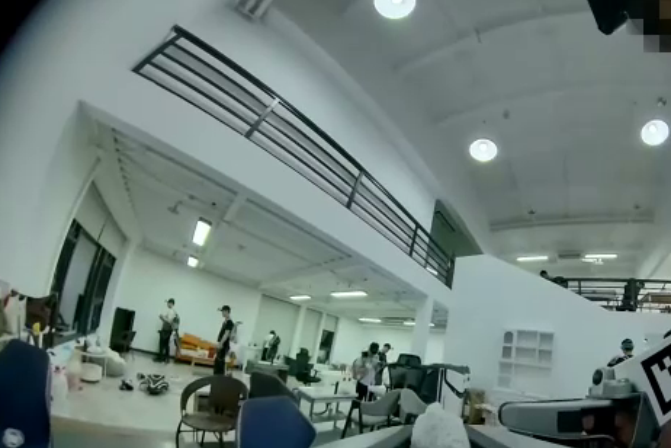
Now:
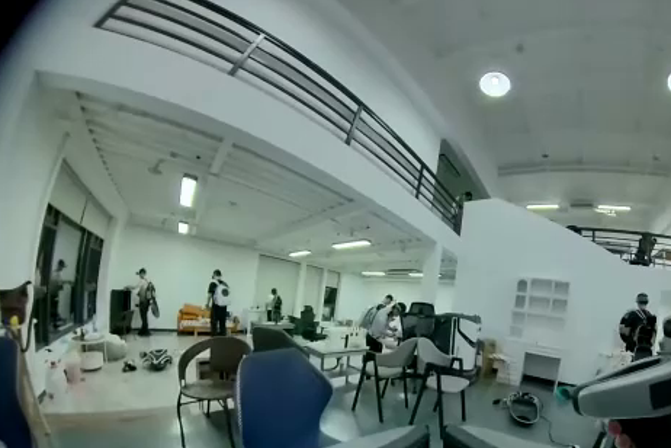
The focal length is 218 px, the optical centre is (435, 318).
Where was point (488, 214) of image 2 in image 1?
[478, 269]
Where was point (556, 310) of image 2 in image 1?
[542, 360]
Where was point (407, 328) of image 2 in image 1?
[395, 377]
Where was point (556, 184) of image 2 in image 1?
[545, 236]
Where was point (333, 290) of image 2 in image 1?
[330, 333]
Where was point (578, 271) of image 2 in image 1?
[563, 322]
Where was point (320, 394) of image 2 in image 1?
[305, 438]
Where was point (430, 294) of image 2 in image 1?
[421, 343]
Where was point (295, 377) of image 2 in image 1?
[284, 421]
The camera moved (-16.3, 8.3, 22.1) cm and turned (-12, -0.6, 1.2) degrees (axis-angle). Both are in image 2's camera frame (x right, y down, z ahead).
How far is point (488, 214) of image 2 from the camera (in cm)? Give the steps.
In image 1: (478, 269)
Lens distortion: too large to triangulate
Estimated depth ≈ 485.9 cm
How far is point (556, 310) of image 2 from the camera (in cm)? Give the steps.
In image 1: (542, 360)
Lens distortion: too large to triangulate
Estimated depth ≈ 401.8 cm
